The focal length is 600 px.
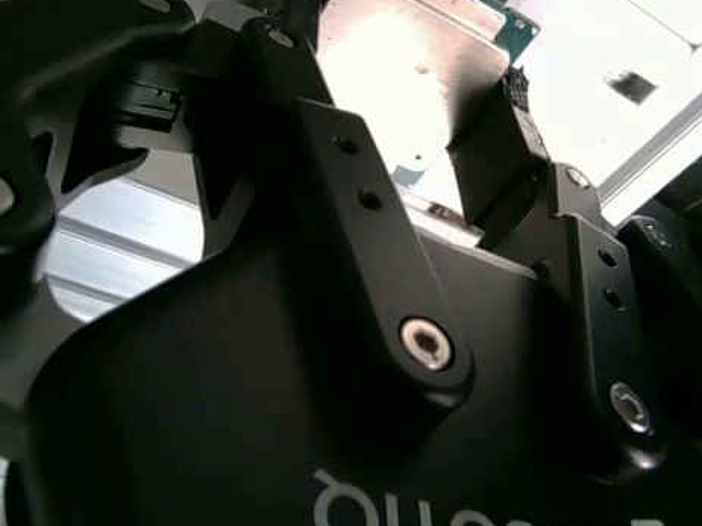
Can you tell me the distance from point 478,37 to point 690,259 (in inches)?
2.86

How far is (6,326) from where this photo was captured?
6.8 centimetres

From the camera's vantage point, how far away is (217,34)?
120 millimetres

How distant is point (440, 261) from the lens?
0.094 m

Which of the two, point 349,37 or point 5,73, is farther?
point 349,37

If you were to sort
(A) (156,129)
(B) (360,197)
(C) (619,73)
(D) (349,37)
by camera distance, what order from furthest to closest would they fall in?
(C) (619,73)
(D) (349,37)
(A) (156,129)
(B) (360,197)

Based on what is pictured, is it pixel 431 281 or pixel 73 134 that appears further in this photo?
pixel 73 134

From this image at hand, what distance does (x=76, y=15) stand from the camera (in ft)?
0.307

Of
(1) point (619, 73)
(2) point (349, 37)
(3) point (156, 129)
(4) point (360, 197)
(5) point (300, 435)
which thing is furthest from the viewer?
(1) point (619, 73)

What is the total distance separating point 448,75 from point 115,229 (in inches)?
6.36

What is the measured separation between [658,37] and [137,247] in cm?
21.3

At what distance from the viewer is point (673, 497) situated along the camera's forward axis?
0.268ft

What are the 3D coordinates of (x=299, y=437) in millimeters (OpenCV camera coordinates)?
(-5, 18, 65)

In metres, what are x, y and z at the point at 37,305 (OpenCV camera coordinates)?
(-0.037, 0.005, 0.072)

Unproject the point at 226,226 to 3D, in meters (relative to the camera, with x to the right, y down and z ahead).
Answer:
(-0.022, -0.007, 0.108)

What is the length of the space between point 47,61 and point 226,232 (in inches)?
1.53

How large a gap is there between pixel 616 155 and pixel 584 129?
0.64 inches

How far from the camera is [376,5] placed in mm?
140

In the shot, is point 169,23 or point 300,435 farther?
point 169,23

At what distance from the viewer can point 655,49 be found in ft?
0.591

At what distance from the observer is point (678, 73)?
183mm

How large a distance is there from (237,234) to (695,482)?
80mm

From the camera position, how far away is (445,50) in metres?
0.148
